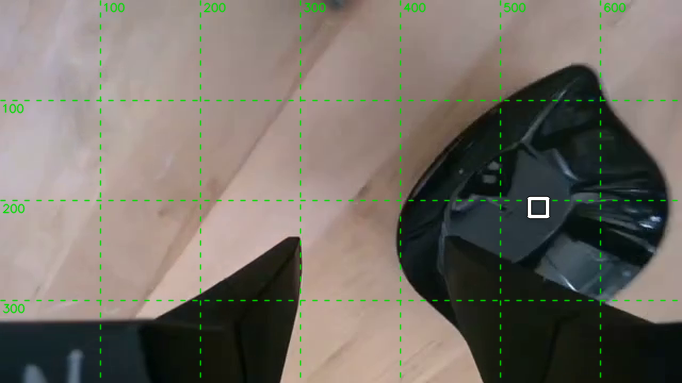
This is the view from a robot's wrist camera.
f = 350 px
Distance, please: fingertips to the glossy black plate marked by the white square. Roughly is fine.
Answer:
The glossy black plate marked by the white square is 7 centimeters away.
